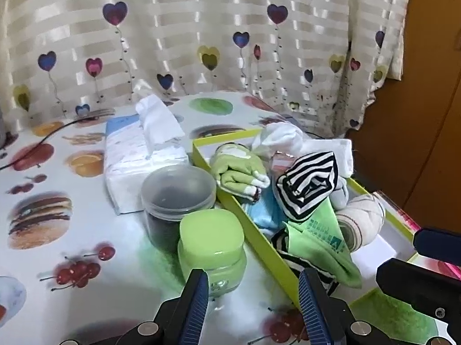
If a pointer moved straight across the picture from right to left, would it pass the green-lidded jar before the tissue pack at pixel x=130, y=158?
yes
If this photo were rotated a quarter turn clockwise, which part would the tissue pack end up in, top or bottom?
top
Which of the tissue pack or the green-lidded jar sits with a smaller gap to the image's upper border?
the tissue pack
